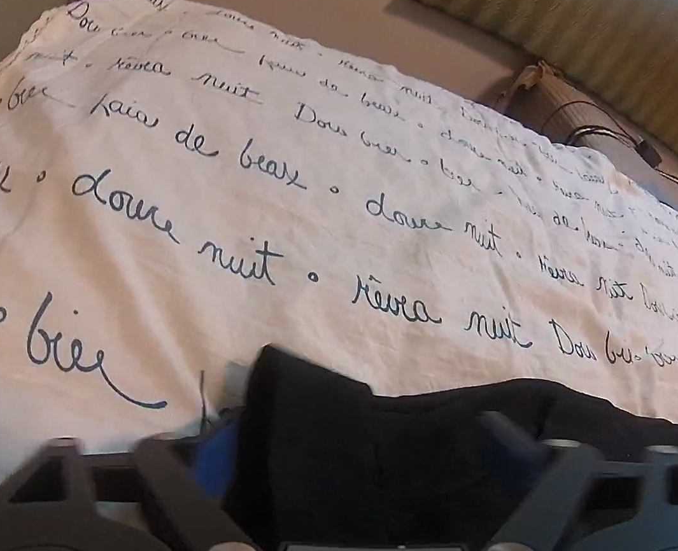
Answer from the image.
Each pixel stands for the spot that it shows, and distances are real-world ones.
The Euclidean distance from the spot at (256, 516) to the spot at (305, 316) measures 85 millimetres.
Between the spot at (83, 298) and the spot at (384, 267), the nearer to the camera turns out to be the spot at (83, 298).
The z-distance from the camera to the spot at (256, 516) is 112 millimetres.
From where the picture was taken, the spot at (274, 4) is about 1078 millimetres away.
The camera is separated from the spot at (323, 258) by 208 millimetres.
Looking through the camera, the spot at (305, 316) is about 182 millimetres away.
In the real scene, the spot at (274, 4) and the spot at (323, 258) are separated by 1123 millimetres, point to point.
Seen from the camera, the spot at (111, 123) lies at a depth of 207 millimetres.
